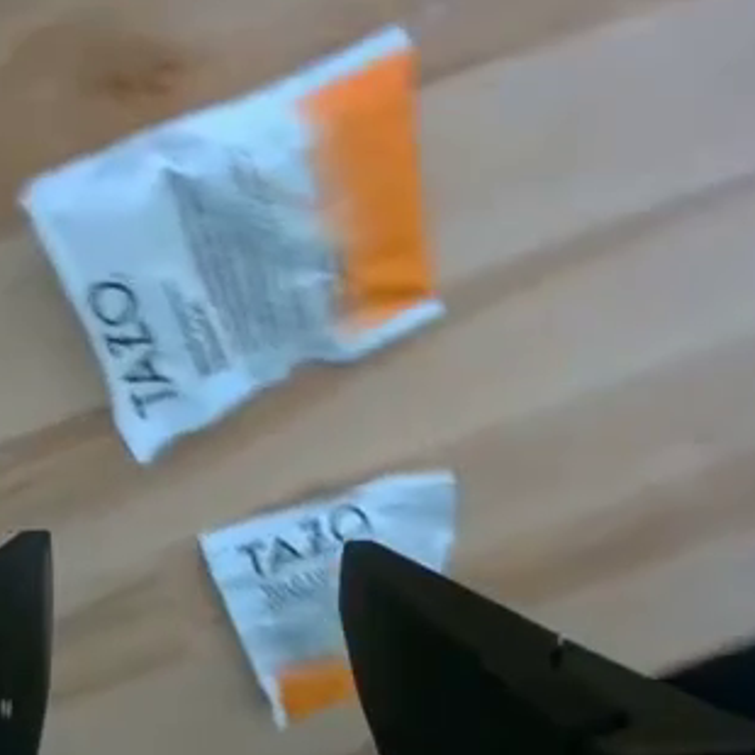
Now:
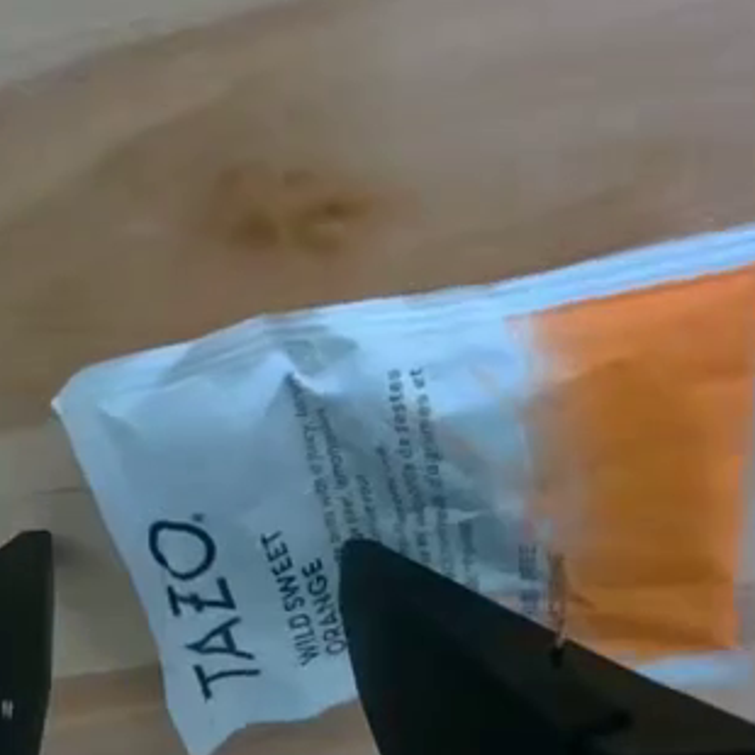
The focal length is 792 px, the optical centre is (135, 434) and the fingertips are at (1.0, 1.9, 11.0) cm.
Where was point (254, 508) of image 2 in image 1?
[154, 264]
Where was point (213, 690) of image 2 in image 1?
[145, 412]
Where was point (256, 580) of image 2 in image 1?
[163, 318]
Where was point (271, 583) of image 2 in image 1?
[173, 319]
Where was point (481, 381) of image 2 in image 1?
[278, 146]
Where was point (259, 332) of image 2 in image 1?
[141, 141]
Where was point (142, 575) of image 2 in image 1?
[90, 328]
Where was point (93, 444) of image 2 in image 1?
[50, 232]
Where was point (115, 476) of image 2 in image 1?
[65, 254]
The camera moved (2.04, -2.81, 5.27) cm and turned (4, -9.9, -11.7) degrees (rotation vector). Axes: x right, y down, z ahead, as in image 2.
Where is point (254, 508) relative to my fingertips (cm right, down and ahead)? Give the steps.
In image 1: (154, 264)
Lens distortion: small
With the camera's turn undone = (154, 264) rotated by (-4, 9.9, 11.7) degrees = (320, 339)
Parallax in y = 339 - 508 = -169 px
Pixels from centre = 339 - 434 = -95 px
Depth = (focal length * move down - pixels from centre * move ahead) / parallax = (792 * (-2.81) - (-95) * 5.27) / (-169) = (-2225.52 - (-500.65)) / (-169) = -1724.87 / (-169) = 10.2 cm
Right of the camera = (x - centre x) * depth / focal length = (254 - 135) * 10.2 / 792 = 1.5 cm
Down from the camera = (y - centre y) * depth / focal length = (508 - 434) * 10.2 / 792 = 1.0 cm
Offset = (right, down, depth) - fingertips = (1.5, 1.0, 10.2) - (1.0, 1.9, 11.0) = (0.5, -0.9, -0.8) cm
Would closing now pinch that exact spot? maybe
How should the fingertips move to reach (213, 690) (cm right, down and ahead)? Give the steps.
In image 1: (145, 412)
Lens distortion: small
With the camera's turn undone = (145, 412) rotated by (-4, 9.9, 11.7) degrees = (281, 484)
Parallax in y = 484 - 690 = -206 px
Pixels from centre = 484 - 434 = 50 px
Depth = (focal length * move down - pixels from centre * move ahead) / parallax = (792 * (-2.81) - 50 * 5.27) / (-206) = (-2225.52 - 263.5) / (-206) = -2489.02 / (-206) = 12.1 cm
Right of the camera = (x - centre x) * depth / focal length = (213 - 135) * 12.1 / 792 = 1.2 cm
Down from the camera = (y - centre y) * depth / focal length = (690 - 434) * 12.1 / 792 = 3.9 cm
Offset = (right, down, depth) - fingertips = (1.2, 3.9, 12.1) - (1.0, 1.9, 11.0) = (0.2, 2.0, 1.1) cm
Would closing now pinch that exact spot? no
